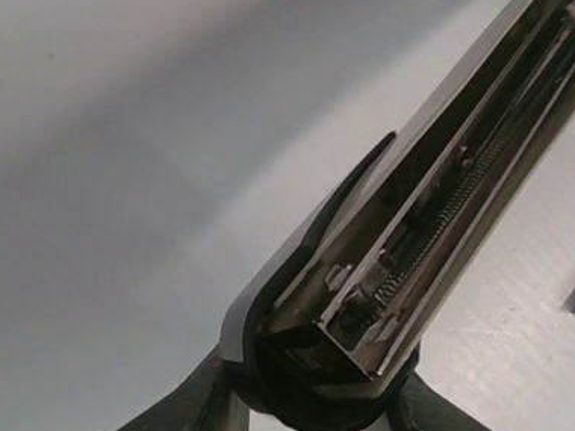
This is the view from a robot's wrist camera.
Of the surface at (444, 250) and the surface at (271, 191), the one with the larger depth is the surface at (271, 191).
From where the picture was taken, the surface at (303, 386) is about 11.2 cm away.
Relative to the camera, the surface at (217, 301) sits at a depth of 17.5 cm.
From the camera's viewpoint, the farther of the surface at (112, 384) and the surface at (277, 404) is the surface at (112, 384).
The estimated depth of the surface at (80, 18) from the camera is 17.0 cm.
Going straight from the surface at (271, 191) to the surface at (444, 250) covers 7.4 cm.
